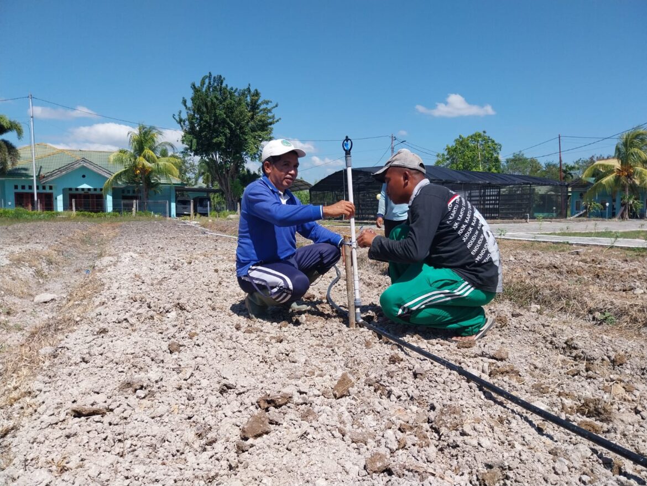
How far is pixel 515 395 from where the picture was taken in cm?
237

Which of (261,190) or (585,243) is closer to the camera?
(261,190)

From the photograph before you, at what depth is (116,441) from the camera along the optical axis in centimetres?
211

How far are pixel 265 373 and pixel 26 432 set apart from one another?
1196 mm

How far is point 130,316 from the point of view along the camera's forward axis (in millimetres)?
3834

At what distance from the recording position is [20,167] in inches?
1171

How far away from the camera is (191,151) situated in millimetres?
30234

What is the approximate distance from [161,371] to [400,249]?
5.26ft

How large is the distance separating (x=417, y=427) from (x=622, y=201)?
28253mm

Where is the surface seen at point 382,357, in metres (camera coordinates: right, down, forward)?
(0.36, 0.70, 2.87)

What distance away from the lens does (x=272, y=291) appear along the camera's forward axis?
3.42m

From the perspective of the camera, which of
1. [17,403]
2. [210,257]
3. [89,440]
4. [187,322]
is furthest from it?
[210,257]

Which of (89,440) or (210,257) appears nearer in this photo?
(89,440)

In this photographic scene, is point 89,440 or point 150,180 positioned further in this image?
point 150,180

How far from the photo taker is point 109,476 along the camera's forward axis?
1.89 metres

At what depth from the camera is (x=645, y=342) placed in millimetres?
3389

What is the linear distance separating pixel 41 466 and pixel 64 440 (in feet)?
0.58

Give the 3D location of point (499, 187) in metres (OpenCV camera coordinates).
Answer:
(9.09, -2.85, 24.09)

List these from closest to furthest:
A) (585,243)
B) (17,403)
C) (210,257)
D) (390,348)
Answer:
(17,403), (390,348), (210,257), (585,243)

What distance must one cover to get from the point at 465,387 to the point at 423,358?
394mm

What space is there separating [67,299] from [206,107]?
2589 cm

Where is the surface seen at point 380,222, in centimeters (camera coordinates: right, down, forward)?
(82, -30, 666)

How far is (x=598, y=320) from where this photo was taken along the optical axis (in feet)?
13.1
